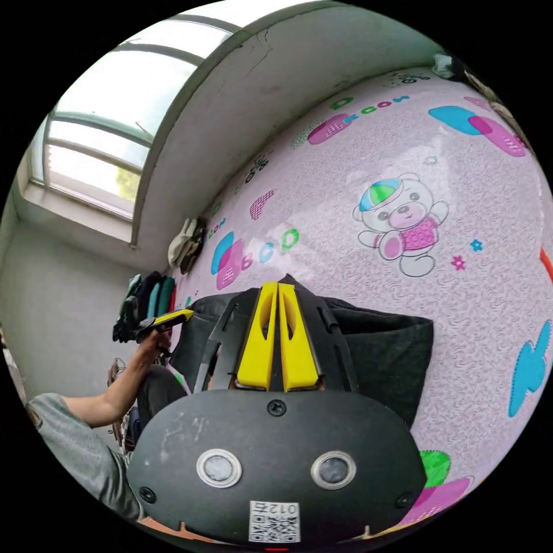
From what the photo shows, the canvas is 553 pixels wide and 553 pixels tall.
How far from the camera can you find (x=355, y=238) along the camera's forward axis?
18.9 cm

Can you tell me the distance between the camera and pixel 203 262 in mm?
614

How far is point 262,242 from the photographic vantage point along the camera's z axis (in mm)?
337

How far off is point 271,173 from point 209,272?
1.239 ft

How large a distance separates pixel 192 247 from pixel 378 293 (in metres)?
0.739

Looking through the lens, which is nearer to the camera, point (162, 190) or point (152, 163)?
point (152, 163)

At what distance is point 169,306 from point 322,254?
36.99 inches

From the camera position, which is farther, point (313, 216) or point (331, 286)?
point (313, 216)

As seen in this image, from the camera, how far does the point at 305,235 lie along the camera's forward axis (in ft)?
0.836

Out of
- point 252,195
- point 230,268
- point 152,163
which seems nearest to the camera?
point 230,268

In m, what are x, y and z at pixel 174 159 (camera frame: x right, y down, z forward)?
(-0.506, -0.599, 0.561)

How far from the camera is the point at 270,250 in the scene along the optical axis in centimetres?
30.9

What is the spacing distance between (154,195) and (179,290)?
0.609m

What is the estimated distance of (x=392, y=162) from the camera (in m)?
0.164

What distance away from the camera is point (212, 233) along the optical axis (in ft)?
2.099

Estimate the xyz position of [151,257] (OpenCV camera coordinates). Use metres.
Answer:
(-1.268, -0.243, 1.326)

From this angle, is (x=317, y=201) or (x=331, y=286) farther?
(x=317, y=201)

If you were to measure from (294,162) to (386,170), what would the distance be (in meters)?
0.259

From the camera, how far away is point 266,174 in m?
0.442

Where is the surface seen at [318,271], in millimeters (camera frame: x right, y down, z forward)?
(59, -14, 217)

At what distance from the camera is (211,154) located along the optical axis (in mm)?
587

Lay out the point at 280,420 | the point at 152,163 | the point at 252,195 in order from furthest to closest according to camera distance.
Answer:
the point at 152,163, the point at 252,195, the point at 280,420

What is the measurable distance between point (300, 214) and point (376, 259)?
0.166 m
